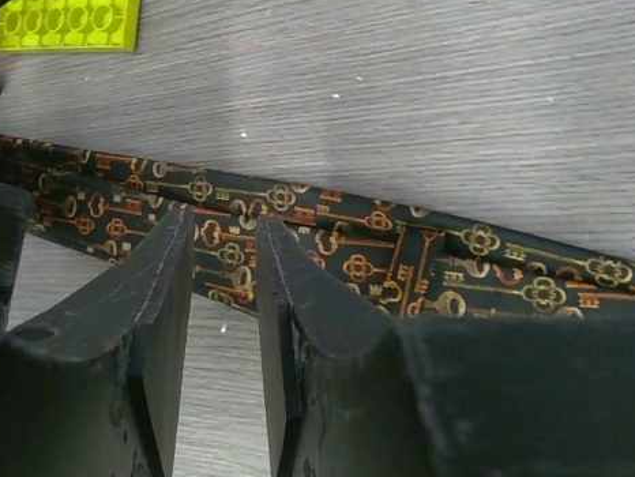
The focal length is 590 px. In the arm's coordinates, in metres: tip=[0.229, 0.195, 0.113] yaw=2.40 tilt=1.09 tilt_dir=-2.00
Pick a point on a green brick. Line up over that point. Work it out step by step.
Green brick: at (67, 18)
Spot straight below the gripper: (345, 231)
Error right in the image ≈ -0.144 m
Error up in the image ≈ 0.110 m
Image right, in the arm's axes = (cos(yaw), sin(yaw)) = (cos(2.40), sin(2.40)) = (-0.737, 0.675)
Image up, in the arm's axes = (-sin(yaw), cos(yaw)) = (-0.675, -0.737)
Move = error right · image right + error up · image up = -0.144 · (-0.737, 0.675) + 0.110 · (-0.675, -0.737) = (0.032, -0.178) m
New position = tip + move = (0.229, 0.195) + (0.032, -0.178) = (0.261, 0.017) m
Length of the move = √(0.032² + (-0.178)²) = 0.181 m
Lined up to begin with (within 0.02 m)? 0.181 ≥ 0.02, so no
